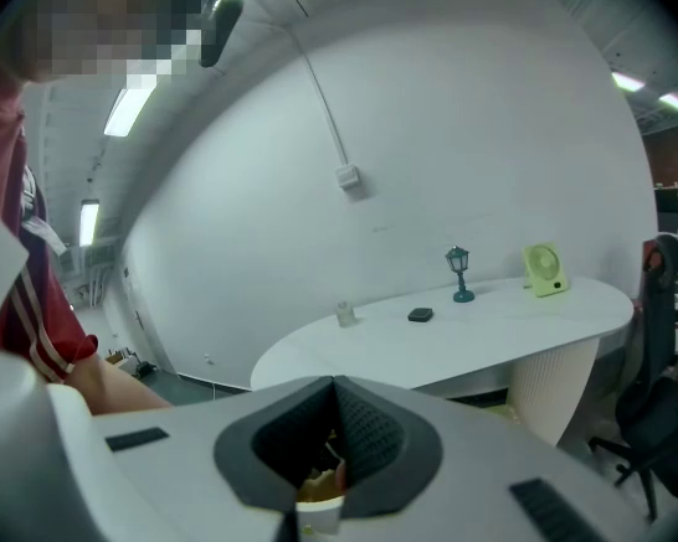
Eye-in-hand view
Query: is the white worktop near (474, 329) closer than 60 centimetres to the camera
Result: yes
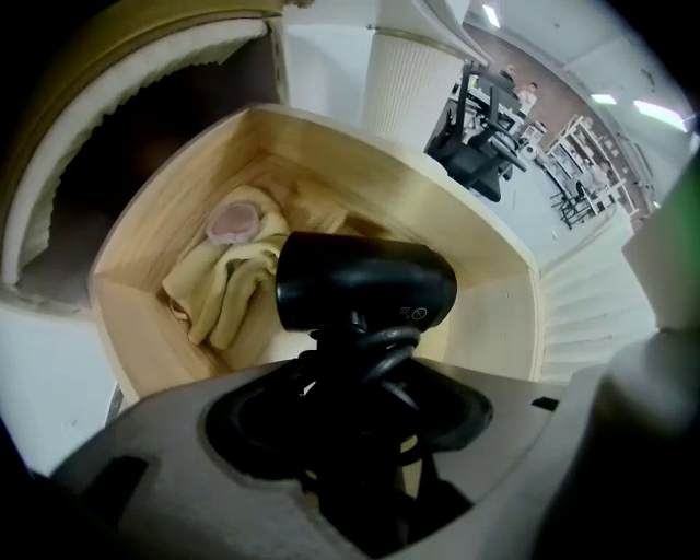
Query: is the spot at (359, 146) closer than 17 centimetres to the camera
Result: yes
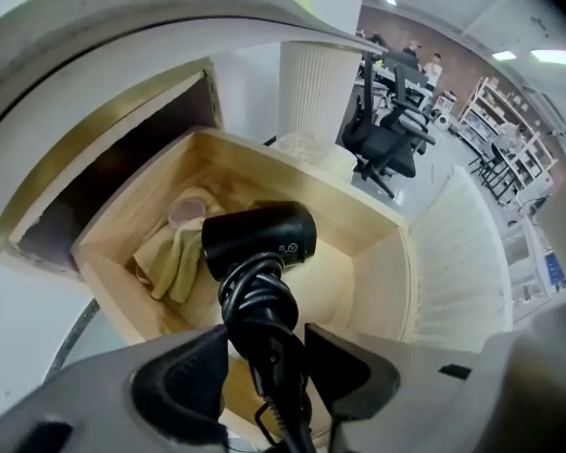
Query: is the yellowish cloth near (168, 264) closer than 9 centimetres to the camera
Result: no
